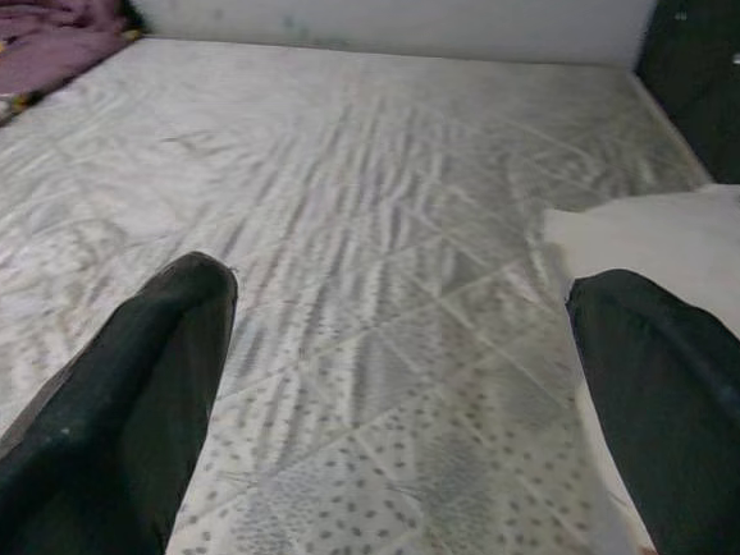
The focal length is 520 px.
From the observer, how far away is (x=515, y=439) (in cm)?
50.9

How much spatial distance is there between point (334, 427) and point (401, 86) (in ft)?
2.836

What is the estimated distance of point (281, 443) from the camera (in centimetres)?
49.2

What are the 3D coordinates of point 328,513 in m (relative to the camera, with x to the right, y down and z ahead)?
(-0.035, 0.198, 0.445)

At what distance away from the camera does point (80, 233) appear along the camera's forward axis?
72.8 centimetres

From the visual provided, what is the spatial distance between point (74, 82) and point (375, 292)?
0.932 m

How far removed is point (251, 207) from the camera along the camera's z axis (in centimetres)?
78.1

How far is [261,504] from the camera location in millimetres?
448

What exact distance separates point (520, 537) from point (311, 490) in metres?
0.178

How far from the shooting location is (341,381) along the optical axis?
21.56 inches

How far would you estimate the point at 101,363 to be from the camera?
0.064 m

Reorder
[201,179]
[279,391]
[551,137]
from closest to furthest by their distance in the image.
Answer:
1. [279,391]
2. [201,179]
3. [551,137]

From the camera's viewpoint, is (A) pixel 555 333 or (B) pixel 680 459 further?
(A) pixel 555 333

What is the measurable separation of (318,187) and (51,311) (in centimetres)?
40.9

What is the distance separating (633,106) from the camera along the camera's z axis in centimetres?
107.9

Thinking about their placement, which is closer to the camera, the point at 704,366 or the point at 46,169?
the point at 704,366

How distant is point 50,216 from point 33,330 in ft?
0.784

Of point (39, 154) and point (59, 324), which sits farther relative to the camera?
point (39, 154)

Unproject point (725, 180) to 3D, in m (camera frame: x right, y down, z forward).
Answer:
(0.558, -0.153, 0.828)

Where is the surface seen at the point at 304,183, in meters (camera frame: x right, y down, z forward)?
(-0.106, -0.151, 0.835)

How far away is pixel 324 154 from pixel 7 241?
494 mm

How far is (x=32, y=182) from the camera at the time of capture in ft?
2.703

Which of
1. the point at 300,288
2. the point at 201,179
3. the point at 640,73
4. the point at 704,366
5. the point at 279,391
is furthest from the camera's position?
the point at 640,73
